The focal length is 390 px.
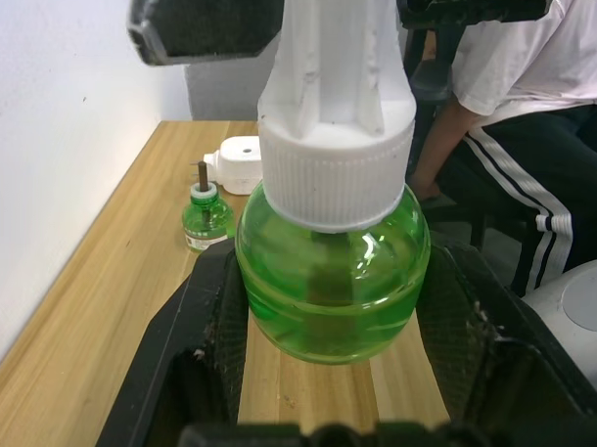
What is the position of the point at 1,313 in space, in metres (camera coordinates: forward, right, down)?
(0.289, -0.227, 0.069)

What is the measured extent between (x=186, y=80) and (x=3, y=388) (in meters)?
0.596

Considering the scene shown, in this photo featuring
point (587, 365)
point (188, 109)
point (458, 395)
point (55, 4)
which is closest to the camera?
point (458, 395)

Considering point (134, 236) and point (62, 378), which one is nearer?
point (62, 378)

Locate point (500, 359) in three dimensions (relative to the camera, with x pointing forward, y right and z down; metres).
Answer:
(0.062, 0.033, 0.022)

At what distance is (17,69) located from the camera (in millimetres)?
312

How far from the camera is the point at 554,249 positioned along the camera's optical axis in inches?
30.28

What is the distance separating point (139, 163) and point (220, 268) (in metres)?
0.493

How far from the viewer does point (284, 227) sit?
0.068 meters

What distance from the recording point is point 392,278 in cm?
7.2

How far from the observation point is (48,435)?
238 mm

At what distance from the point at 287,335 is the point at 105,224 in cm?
38.3

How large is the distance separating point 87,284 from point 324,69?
0.345 m

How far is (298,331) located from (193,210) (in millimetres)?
285

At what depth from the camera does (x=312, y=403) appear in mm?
256

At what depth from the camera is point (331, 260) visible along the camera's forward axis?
68mm

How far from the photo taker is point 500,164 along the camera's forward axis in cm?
80.4

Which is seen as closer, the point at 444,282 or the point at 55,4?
the point at 444,282

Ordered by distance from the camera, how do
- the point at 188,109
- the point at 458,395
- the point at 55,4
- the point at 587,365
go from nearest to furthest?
the point at 458,395 → the point at 587,365 → the point at 55,4 → the point at 188,109

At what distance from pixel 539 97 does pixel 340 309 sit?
0.927 metres

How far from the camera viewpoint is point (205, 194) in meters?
0.334

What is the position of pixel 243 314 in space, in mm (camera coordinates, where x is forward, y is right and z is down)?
(80, -12, 19)

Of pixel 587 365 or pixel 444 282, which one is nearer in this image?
pixel 444 282
